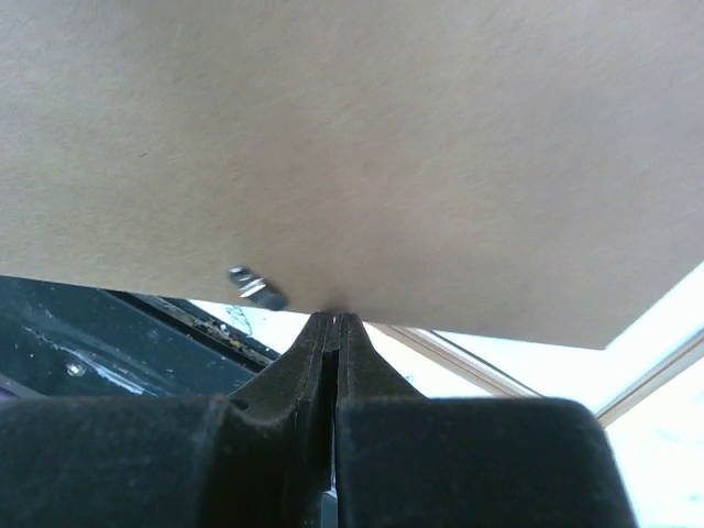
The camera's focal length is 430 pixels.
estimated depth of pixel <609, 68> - 11.2 cm
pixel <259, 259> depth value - 14.8 cm
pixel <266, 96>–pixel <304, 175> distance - 2.5 cm
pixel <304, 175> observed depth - 13.0 cm
